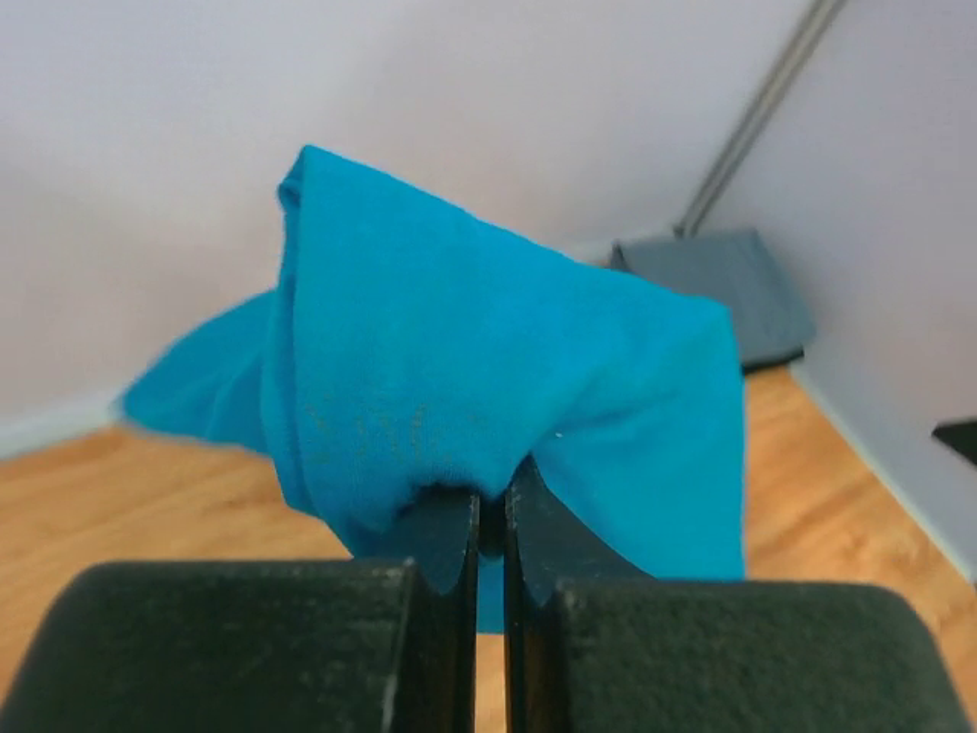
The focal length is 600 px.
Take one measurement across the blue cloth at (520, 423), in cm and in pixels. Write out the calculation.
Real size ≈ 15.0 cm
Edges: (232, 310), (742, 510)
Size in pixels = √((742 - 232)² + (510 - 310)²) = 548 px
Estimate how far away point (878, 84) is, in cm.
69.3
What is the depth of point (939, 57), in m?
0.636
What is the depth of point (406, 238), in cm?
12.3
